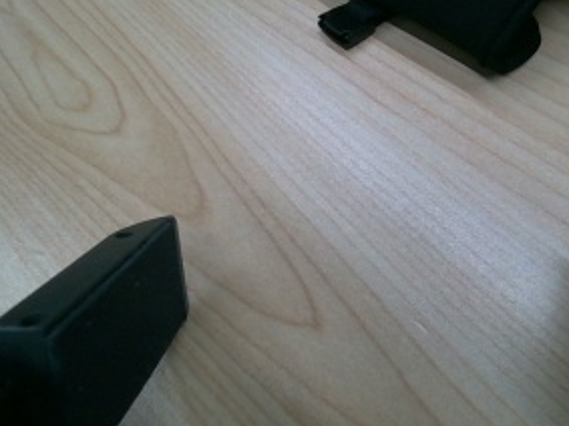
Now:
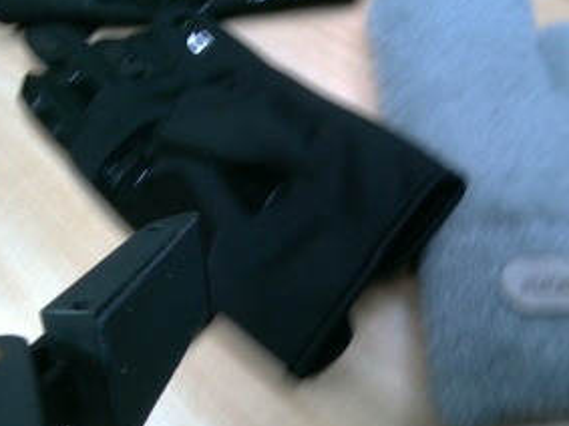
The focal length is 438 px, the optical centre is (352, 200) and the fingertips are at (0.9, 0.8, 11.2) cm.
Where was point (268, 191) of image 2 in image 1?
out of view
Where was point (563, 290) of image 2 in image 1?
out of view
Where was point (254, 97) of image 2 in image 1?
out of view
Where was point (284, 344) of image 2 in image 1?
[472, 38]
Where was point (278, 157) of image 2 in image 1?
out of view
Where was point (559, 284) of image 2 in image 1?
out of view
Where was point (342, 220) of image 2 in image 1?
out of view
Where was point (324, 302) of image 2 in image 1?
out of view
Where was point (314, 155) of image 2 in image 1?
out of view
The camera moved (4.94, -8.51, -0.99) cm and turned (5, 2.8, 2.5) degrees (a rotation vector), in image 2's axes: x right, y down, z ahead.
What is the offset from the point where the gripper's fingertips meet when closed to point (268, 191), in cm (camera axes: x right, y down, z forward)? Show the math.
In image 1: out of view, so can't triangulate
Depth ≈ 16.2 cm
Right of the camera = (x - centre x) * depth / focal length = (268 - 352) * 16.2 / 438 = -3.1 cm
Down from the camera = (y - centre y) * depth / focal length = (191 - 200) * 16.2 / 438 = -0.3 cm
Offset = (right, down, depth) - fingertips = (-3.1, -0.3, 16.2) - (0.9, 0.8, 11.2) = (-4.0, -1.1, 5.0) cm
If I closed now, would that point be between the fingertips? no
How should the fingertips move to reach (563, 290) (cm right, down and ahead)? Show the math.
In image 1: out of view, so can't triangulate
Depth ≈ 13.5 cm
Right of the camera = (x - centre x) * depth / focal length = (563 - 352) * 13.5 / 438 = 6.5 cm
Down from the camera = (y - centre y) * depth / focal length = (290 - 200) * 13.5 / 438 = 2.8 cm
Offset = (right, down, depth) - fingertips = (6.5, 2.8, 13.5) - (0.9, 0.8, 11.2) = (5.6, 2.0, 2.3) cm
If I closed now, would that point be between the fingertips? no
